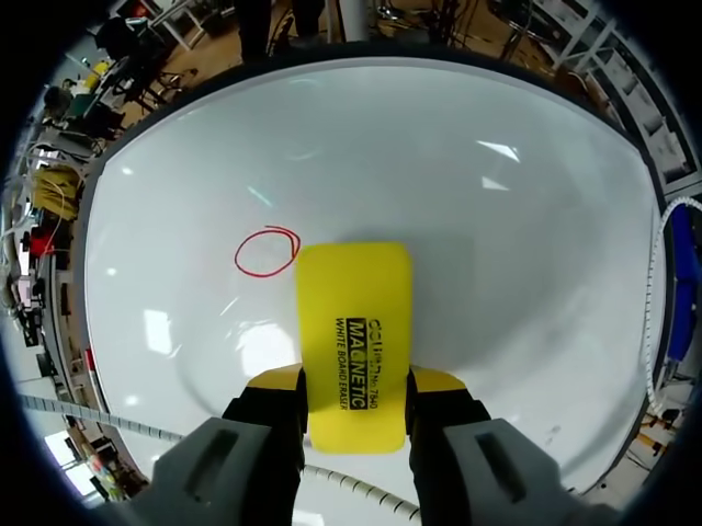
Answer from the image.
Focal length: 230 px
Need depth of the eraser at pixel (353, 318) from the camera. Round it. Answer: ~9 cm
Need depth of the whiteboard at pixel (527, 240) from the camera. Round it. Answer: ~11 cm
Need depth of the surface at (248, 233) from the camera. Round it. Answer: ~13 cm
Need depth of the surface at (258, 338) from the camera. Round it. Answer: ~13 cm
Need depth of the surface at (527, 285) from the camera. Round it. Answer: ~11 cm
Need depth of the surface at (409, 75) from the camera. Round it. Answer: ~13 cm
